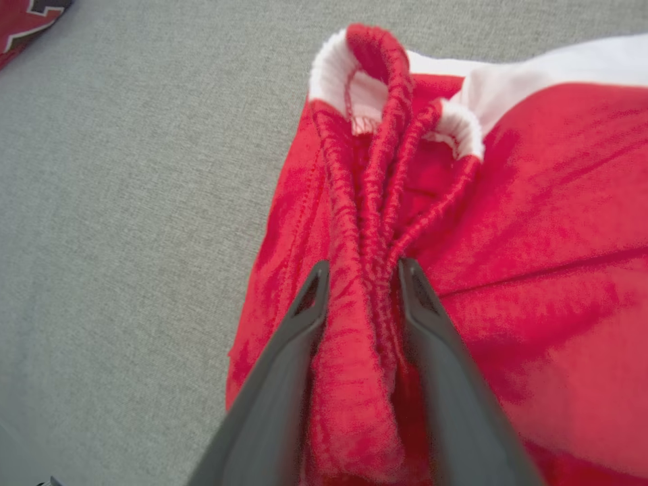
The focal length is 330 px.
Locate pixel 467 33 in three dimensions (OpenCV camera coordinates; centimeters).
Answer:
(6.5, -9.6, 14.5)

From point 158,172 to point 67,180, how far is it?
0.243ft

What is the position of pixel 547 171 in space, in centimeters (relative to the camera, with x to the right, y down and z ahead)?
(7.2, -2.3, 10.1)

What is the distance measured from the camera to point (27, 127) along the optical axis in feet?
0.81

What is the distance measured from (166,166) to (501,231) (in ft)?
0.55

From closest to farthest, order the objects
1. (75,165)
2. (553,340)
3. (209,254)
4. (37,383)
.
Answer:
(553,340) < (209,254) < (37,383) < (75,165)

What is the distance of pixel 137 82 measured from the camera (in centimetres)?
21.3

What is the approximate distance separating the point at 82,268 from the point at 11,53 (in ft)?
0.74

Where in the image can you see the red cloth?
(367, 325)

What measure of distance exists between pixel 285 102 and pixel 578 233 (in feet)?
0.45

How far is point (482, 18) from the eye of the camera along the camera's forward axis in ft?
0.47

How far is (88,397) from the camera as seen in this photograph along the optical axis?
0.17 metres

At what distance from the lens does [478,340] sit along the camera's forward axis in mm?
100

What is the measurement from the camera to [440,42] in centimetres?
14.7

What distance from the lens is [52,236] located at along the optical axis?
206 mm

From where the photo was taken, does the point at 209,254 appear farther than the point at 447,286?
Yes

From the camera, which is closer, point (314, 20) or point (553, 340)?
point (553, 340)

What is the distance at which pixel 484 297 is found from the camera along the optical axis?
0.334 ft
